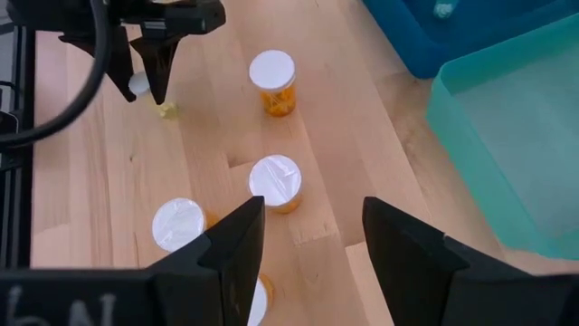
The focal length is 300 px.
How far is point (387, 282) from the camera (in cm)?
8.8
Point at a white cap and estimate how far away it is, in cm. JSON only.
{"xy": [179, 216], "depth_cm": 24.7}
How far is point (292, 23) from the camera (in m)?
0.389
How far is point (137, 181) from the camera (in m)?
0.335
